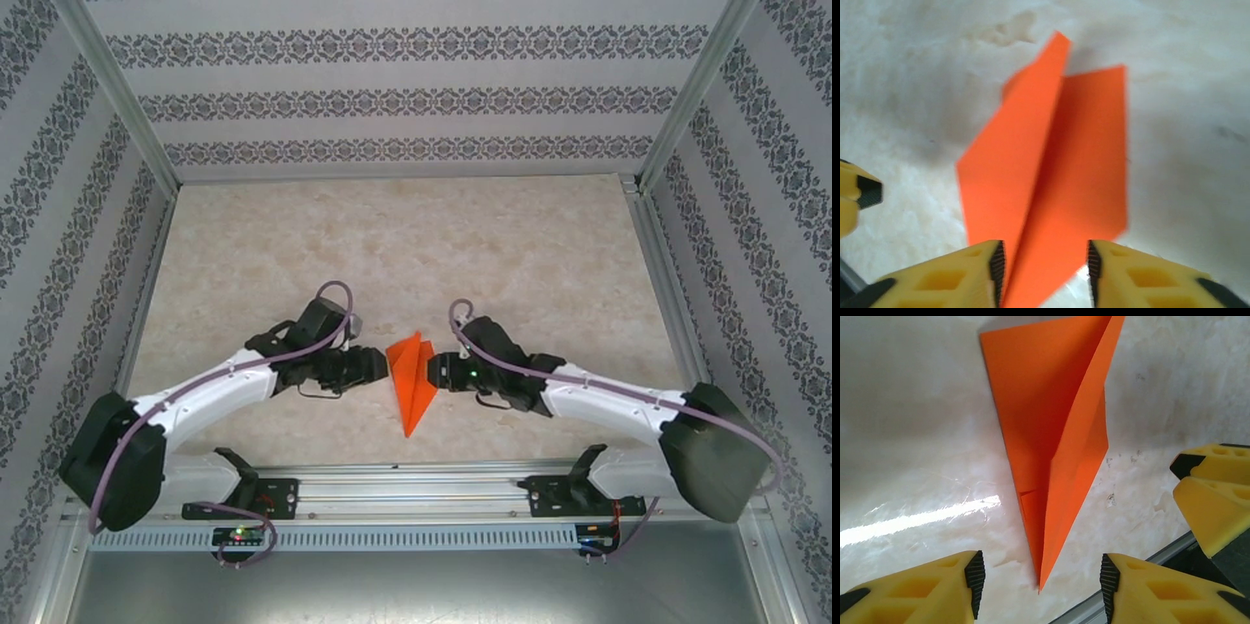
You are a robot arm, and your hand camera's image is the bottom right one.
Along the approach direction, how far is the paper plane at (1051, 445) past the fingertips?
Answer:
approx. 9.6 cm
